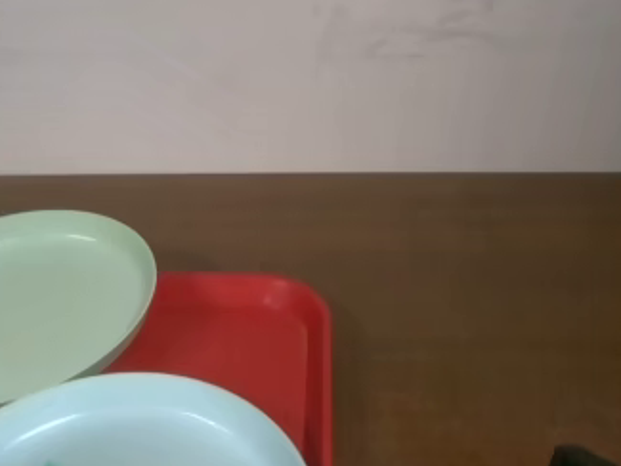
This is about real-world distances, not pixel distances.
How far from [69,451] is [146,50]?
15.30 inches

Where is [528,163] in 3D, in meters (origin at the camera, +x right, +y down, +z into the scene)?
(0.205, -0.066, 0.616)

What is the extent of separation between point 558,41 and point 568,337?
29.0 cm

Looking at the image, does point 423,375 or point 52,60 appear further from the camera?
point 52,60

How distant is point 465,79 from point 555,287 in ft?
0.730

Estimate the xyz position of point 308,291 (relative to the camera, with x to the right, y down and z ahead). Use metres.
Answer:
(-0.002, 0.038, 0.401)

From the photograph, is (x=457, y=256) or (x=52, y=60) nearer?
(x=457, y=256)

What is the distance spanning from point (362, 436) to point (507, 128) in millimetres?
379

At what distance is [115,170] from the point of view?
0.615 metres

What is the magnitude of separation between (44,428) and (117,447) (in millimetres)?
39

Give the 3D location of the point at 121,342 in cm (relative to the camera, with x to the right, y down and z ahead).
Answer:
(-11.1, 6.4, 35.1)

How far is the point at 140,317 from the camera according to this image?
365mm

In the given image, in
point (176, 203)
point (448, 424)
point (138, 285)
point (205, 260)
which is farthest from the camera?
point (176, 203)

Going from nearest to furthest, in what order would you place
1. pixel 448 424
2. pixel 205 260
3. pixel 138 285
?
1. pixel 448 424
2. pixel 138 285
3. pixel 205 260

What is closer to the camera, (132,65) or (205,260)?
(205,260)

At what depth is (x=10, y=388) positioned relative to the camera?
0.333 metres

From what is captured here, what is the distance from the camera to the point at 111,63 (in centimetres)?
56.6

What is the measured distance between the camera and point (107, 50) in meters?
0.560

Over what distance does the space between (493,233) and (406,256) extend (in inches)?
3.22

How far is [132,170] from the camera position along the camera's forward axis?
2.019ft

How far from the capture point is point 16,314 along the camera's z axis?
0.390 m

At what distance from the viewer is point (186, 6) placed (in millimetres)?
544

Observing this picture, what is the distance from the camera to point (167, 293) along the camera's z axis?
415 mm
